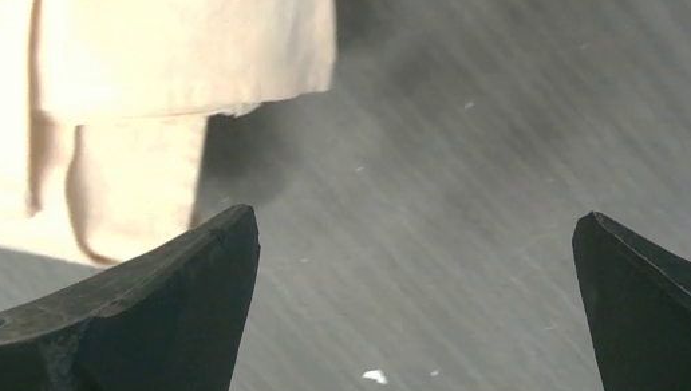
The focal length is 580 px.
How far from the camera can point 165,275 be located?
0.104m

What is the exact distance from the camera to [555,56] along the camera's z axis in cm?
20.8

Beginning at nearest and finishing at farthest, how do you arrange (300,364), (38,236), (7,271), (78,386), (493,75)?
(78,386), (38,236), (493,75), (300,364), (7,271)

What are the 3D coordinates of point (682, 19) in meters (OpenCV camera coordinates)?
(0.123, -0.064, 0.193)

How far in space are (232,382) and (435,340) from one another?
10.0 cm

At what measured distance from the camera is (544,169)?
0.222 meters

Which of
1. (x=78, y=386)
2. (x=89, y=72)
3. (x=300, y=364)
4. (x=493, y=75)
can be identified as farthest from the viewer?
(x=300, y=364)

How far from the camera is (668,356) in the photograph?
8.8 centimetres

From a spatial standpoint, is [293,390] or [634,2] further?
[293,390]

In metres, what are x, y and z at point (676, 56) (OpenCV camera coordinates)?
(0.123, -0.051, 0.197)

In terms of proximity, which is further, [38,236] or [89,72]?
[38,236]

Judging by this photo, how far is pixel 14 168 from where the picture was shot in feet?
0.595

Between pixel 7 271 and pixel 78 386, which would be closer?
pixel 78 386

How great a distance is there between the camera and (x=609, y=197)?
0.218 metres

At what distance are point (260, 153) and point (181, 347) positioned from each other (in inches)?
5.77

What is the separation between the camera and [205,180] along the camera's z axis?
10.21 inches

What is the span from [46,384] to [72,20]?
12.4 cm

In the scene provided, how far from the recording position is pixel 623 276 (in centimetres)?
10.8

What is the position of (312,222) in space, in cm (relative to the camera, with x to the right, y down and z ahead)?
(-1.3, 1.1, 25.3)

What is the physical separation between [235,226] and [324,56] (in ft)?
0.228

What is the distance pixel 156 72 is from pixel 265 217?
9.9 cm

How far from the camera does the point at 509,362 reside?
9.85 inches

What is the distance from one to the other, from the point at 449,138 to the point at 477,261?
0.176 feet
